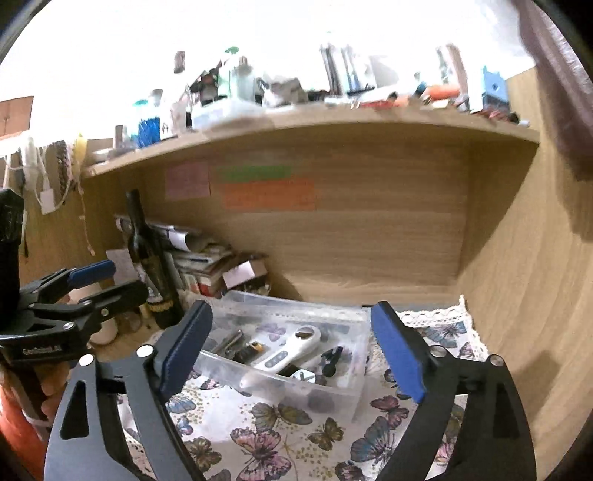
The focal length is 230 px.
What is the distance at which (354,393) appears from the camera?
0.645 feet

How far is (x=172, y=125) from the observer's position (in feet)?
0.870

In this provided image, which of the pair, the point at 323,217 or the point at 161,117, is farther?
the point at 323,217

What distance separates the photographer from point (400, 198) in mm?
394

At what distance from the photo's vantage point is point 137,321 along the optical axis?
1.431 ft

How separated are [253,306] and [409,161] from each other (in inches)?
16.15

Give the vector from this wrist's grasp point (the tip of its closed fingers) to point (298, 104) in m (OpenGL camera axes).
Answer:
(0.007, 0.178, -0.069)

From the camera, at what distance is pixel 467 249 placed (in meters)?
0.354

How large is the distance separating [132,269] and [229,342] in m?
0.293

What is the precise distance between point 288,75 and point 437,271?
515mm

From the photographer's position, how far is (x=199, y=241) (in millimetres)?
496

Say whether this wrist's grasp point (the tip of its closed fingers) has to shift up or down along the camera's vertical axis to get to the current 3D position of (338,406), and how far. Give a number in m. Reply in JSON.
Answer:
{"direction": "down", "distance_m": 0.150}

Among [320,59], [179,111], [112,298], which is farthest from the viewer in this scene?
[320,59]

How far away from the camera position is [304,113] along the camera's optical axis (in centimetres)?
19.4

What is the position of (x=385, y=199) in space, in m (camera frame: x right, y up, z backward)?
(0.180, 0.087, -0.403)

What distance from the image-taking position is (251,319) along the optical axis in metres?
0.442

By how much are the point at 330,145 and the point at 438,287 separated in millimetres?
379

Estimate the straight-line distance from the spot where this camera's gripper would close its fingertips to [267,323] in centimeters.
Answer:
32.8

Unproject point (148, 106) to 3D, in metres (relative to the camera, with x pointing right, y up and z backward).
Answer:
(-0.238, 0.234, -0.275)

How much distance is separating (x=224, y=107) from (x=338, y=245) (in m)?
0.342

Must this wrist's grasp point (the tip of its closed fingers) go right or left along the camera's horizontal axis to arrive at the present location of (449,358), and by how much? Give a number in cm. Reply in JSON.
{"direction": "right", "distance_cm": 5.8}

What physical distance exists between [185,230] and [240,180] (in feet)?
0.509

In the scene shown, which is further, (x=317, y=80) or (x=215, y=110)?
(x=317, y=80)

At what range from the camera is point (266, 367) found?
0.993 ft

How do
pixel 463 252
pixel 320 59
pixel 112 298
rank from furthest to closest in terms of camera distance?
pixel 463 252 → pixel 320 59 → pixel 112 298

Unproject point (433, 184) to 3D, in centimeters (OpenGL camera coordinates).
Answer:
(27.1, 11.5, -36.4)

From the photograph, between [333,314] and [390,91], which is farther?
[333,314]
